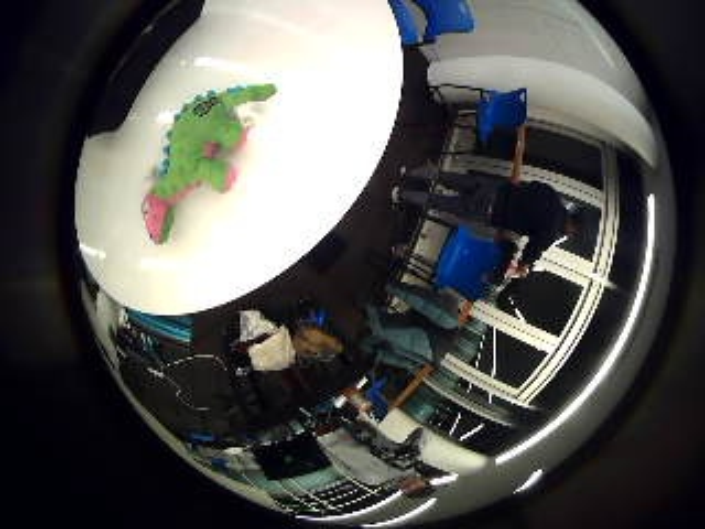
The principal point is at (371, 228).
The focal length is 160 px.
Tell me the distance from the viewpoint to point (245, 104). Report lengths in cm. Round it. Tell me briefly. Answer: Point (245, 104) sits about 17cm away.
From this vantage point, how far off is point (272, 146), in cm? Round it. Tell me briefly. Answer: I'd say 25cm.
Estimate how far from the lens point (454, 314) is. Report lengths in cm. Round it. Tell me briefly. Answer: 101cm or so.
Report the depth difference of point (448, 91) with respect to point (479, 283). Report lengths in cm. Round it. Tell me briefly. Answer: About 45cm further away.
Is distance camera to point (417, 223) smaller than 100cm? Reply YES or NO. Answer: NO
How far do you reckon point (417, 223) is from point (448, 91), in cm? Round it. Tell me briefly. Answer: Roughly 170cm.
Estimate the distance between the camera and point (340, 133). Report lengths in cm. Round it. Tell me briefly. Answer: 34cm or so.
